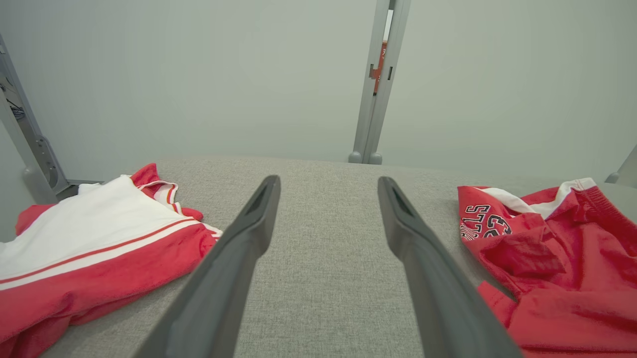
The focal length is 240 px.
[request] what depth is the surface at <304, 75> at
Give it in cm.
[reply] Roughly 65 cm.
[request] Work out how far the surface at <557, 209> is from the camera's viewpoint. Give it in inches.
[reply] It's roughly 11 in from the lens.
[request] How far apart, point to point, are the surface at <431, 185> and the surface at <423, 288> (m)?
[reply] They're about 0.35 m apart.
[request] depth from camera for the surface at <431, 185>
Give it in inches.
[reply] Roughly 15 in from the viewpoint.
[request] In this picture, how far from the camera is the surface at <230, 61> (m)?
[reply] It's about 0.63 m away.
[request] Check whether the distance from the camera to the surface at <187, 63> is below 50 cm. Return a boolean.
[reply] false
